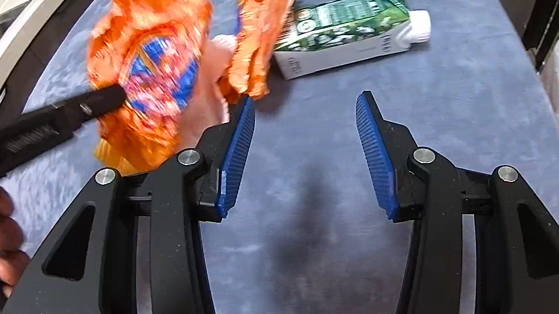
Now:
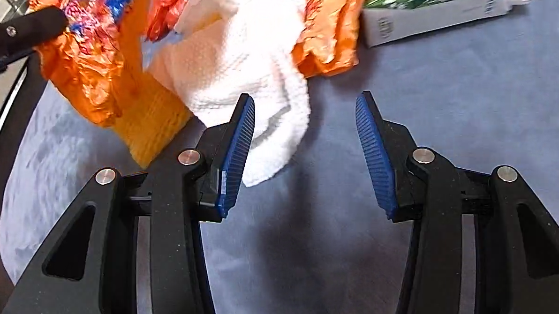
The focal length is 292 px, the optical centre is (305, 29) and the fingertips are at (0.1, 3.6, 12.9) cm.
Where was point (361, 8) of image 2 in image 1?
[272, 51]
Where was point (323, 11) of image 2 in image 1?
[241, 54]
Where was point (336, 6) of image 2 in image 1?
[250, 50]
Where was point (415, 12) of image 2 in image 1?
[316, 53]
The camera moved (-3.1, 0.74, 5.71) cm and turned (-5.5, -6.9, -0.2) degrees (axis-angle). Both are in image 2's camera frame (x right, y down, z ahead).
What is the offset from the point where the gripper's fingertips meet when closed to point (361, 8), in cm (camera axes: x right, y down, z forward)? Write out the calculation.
In image 1: (272, 51)
Lens distortion: small
Without the rotation = (272, 51) rotated by (5.5, 6.9, 0.2) degrees = (307, 23)
Parallax in x = 307 - 361 = -54 px
Pixels from centre = 307 - 305 = 2 px
Depth = (focal length · move right - pixels from centre · move ahead) / parallax = (292 · (-3.1) - 2 · 5.71) / (-54) = (-905.2 - 11.42) / (-54) = -916.62 / (-54) = 17.0 cm
Right of the camera = (x - centre x) · depth / focal length = (361 - 305) · 17.0 / 292 = 3.3 cm
Down from the camera = (y - centre y) · depth / focal length = (8 - 29) · 17.0 / 292 = -1.2 cm
Offset = (right, down, depth) - fingertips = (3.3, -1.2, 17.0) - (0.1, 3.6, 12.9) = (3.2, -4.8, 4.1) cm
Between the fingers? no
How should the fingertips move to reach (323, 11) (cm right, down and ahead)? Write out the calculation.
In image 1: (241, 54)
Lens distortion: small
Without the rotation = (241, 54) rotated by (5.5, 6.9, 0.2) degrees = (277, 26)
Parallax in x = 277 - 323 = -46 px
Pixels from centre = 277 - 305 = -28 px
Depth = (focal length · move right - pixels from centre · move ahead) / parallax = (292 · (-3.1) - (-28) · 5.71) / (-46) = (-905.2 - (-159.88)) / (-46) = -745.32 / (-46) = 16.2 cm
Right of the camera = (x - centre x) · depth / focal length = (323 - 305) · 16.2 / 292 = 1.0 cm
Down from the camera = (y - centre y) · depth / focal length = (11 - 29) · 16.2 / 292 = -1.0 cm
Offset = (right, down, depth) - fingertips = (1.0, -1.0, 16.2) - (0.1, 3.6, 12.9) = (0.9, -4.6, 3.3) cm
Between the fingers? no
